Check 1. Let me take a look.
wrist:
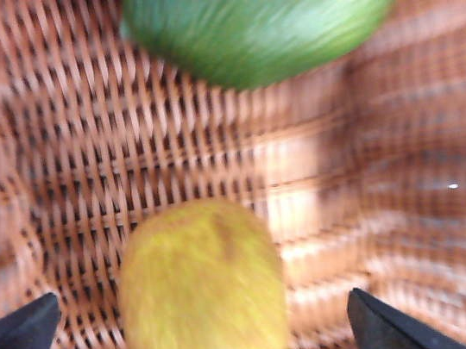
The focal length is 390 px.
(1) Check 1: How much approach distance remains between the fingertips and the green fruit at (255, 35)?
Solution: 1.1 cm
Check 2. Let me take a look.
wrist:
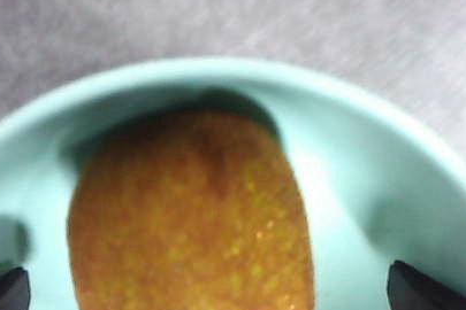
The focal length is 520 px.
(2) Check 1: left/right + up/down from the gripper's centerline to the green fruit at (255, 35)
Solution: 1.3 cm to the right, then 7.7 cm up
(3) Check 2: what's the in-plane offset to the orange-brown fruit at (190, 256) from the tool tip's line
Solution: 0.5 cm to the left, then 1.6 cm up
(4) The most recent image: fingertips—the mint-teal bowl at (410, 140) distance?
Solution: 5.6 cm
